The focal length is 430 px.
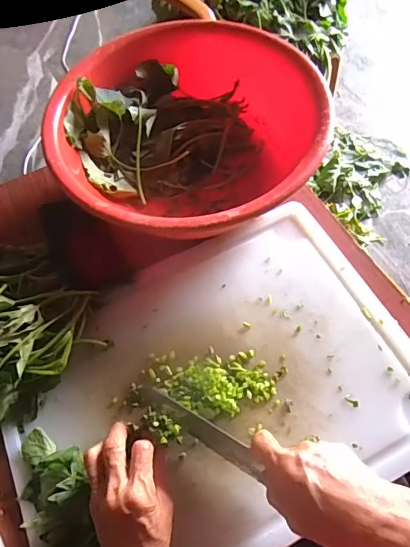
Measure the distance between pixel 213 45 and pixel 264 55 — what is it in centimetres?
7.4

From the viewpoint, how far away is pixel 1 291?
0.484 meters

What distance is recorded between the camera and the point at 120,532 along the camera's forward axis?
34.8cm

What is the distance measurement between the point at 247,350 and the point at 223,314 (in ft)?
0.171

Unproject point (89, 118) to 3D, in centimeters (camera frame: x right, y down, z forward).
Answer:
(-15.7, -21.0, 58.9)

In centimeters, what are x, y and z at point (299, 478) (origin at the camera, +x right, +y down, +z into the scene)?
(7.0, 15.2, 32.2)

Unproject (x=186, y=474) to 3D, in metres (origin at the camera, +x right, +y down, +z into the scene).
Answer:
(-0.018, 0.197, 0.425)

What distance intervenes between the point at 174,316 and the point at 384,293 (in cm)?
25.0

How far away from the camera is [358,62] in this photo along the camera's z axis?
1452 millimetres

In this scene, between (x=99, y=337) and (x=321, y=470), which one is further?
(x=99, y=337)

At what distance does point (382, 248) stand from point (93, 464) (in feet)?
3.037

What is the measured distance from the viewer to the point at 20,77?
144.4 cm

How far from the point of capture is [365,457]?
1.407 feet

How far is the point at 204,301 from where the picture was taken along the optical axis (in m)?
0.518

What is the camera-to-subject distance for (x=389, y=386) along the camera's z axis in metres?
0.457

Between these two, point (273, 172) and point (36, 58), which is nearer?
point (273, 172)

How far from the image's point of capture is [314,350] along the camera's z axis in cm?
48.1

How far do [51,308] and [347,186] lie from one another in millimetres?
908

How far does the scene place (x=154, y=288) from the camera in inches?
20.76

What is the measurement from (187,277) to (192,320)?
2.23 inches

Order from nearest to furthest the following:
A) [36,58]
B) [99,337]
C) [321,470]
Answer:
[321,470] → [99,337] → [36,58]

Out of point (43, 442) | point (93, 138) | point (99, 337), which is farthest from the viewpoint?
point (93, 138)

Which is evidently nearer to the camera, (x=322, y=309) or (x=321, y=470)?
(x=321, y=470)
